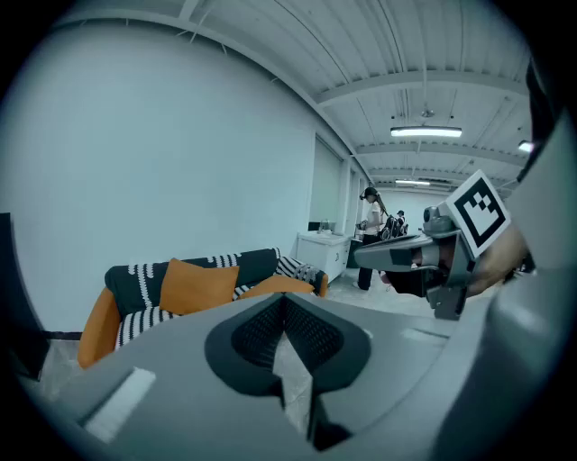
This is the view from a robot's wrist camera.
1. How much distance separates the camera from the point at column 293, row 112?
1.53 metres
2. How much distance separates the camera from the point at column 278, row 284?
1.06 metres
3. How much distance separates the camera from the point at column 380, row 160?
3.39 metres
